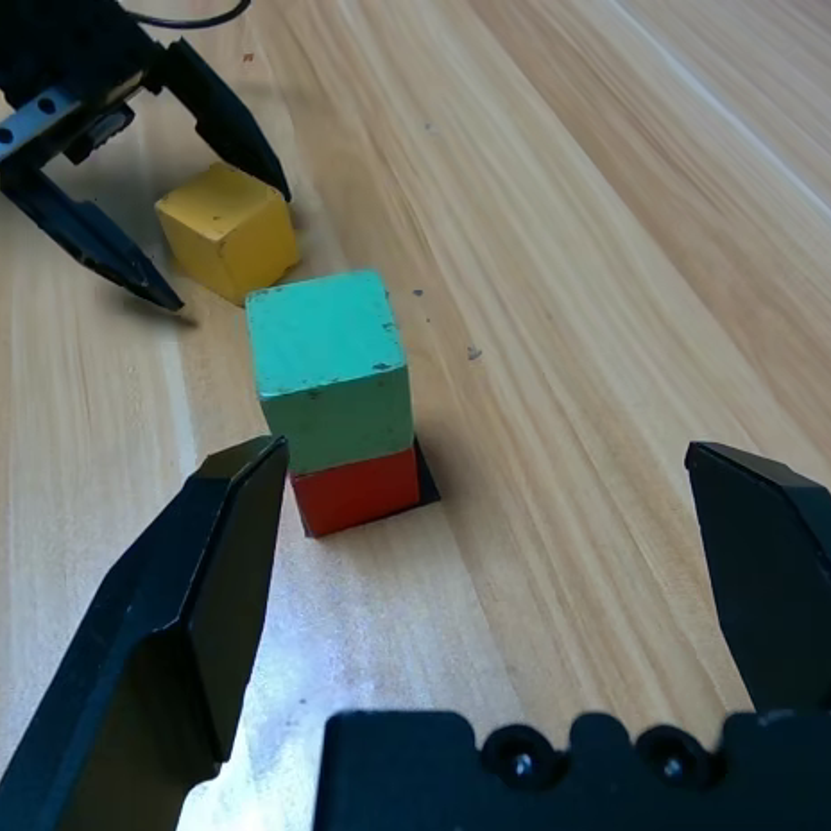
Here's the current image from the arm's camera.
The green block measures 0.040 metres across.
